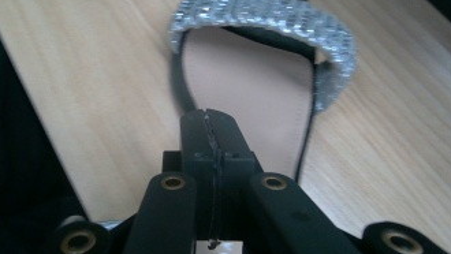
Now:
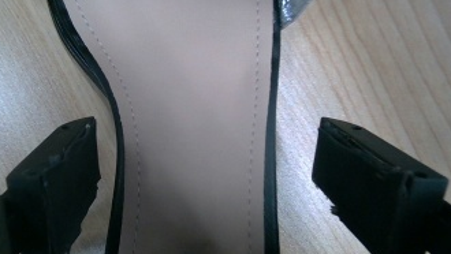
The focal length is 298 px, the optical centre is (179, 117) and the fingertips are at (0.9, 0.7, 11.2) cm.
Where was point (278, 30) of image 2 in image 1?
[311, 114]
